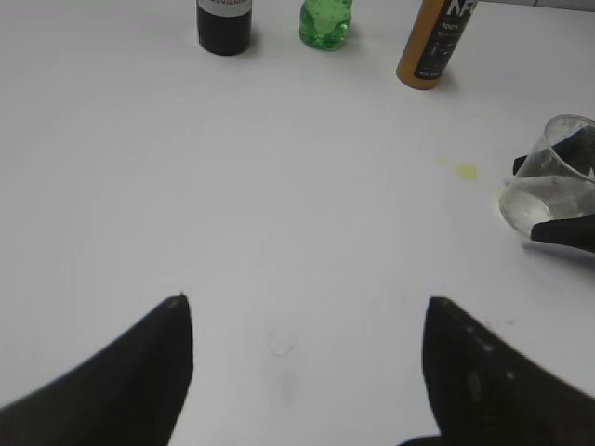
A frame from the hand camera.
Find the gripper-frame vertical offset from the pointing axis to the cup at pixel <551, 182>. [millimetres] 33 mm down.
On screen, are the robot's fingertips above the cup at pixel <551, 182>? No.
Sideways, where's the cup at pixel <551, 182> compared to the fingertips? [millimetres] 192 mm to the right.
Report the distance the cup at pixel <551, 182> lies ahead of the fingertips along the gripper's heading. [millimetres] Roughly 241 mm.
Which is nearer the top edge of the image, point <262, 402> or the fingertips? The fingertips.
